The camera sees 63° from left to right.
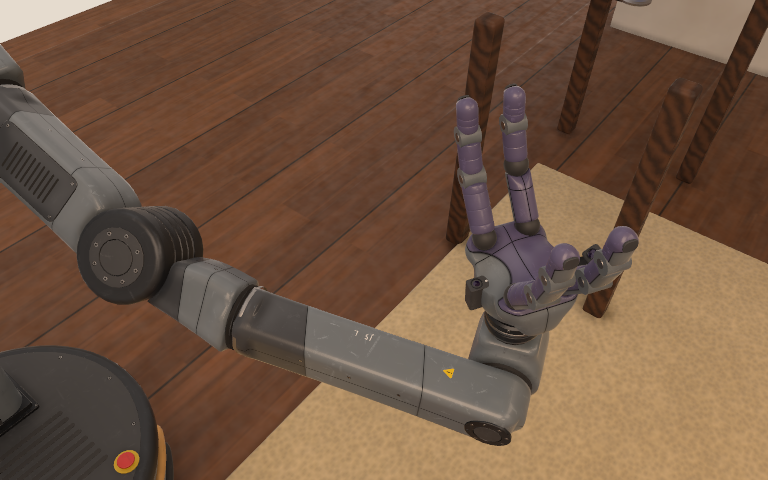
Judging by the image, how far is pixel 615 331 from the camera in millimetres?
1788

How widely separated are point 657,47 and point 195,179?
7.375ft

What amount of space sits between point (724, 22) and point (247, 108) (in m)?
2.15

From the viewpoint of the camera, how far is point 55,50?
9.377 feet

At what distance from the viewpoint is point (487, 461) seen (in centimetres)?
150.3

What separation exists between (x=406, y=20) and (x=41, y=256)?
203.7 cm

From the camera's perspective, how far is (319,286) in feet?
6.24

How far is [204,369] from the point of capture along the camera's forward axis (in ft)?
5.53

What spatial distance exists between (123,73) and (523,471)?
2.30 m

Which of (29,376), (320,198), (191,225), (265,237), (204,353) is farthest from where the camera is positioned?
(320,198)

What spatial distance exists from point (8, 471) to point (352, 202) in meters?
1.28

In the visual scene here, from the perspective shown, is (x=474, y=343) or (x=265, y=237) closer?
(x=474, y=343)

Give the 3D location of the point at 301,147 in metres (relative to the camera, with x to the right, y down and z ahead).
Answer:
(-0.313, -0.351, 2.391)

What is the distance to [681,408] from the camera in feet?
5.31

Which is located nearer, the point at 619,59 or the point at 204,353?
the point at 204,353

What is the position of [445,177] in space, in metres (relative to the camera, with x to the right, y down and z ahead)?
(0.223, -0.227, 2.286)

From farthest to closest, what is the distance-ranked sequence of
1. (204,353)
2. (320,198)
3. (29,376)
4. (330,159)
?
(330,159) > (320,198) > (204,353) > (29,376)

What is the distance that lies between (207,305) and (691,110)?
1120 millimetres

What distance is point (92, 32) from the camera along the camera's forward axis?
298.7 centimetres

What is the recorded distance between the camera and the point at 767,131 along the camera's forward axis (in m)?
2.55

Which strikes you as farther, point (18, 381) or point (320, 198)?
point (320, 198)

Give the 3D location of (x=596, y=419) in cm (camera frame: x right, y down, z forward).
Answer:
(53.6, 45.3, 159.0)

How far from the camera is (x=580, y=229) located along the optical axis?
2.08 meters
